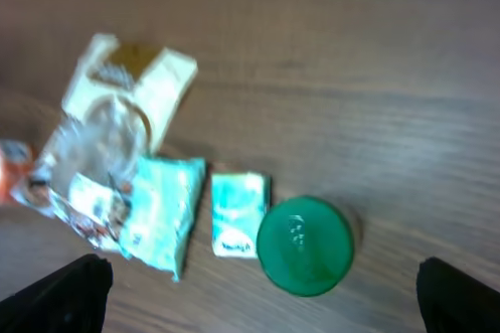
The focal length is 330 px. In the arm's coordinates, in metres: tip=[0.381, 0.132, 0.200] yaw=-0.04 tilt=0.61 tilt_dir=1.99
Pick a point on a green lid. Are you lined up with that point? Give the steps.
Green lid: at (305, 236)
Where the gripper would land, going straight down: (327, 227)
Error right in the image ≈ -0.015 m
Error up in the image ≈ -0.008 m
Image right, in the arm's axes = (cos(yaw), sin(yaw)) = (cos(-0.04), sin(-0.04)) = (0.999, -0.040)
Image up, in the arm's axes = (-sin(yaw), cos(yaw)) = (0.040, 0.999)
Move = error right × image right + error up × image up = -0.015 × (0.999, -0.040) + (-0.008) × (0.040, 0.999) = (-0.015, -0.007) m
Target = tip + move = (0.381, 0.132) + (-0.015, -0.007) = (0.366, 0.125) m
Distance to move = √((-0.015)² + (-0.007)²) = 0.017 m
Lined up (within 0.02 m)? 0.017 < 0.02, so yes
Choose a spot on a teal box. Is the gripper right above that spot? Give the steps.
Teal box: at (239, 189)
Where the gripper would land, going straight down: (327, 227)
Error right in the image ≈ -0.086 m
Error up in the image ≈ 0.024 m
Image right, in the arm's axes = (cos(yaw), sin(yaw)) = (cos(-0.04), sin(-0.04)) = (0.999, -0.040)
Image up, in the arm's axes = (-sin(yaw), cos(yaw)) = (0.040, 0.999)
Move = error right × image right + error up × image up = -0.086 × (0.999, -0.040) + 0.024 × (0.040, 0.999) = (-0.085, 0.027) m
Target = tip + move = (0.381, 0.132) + (-0.085, 0.027) = (0.296, 0.159) m
Distance to move = √((-0.085)² + 0.027²) = 0.089 m
Lined up (within 0.02 m)? 0.089 ≥ 0.02, so no
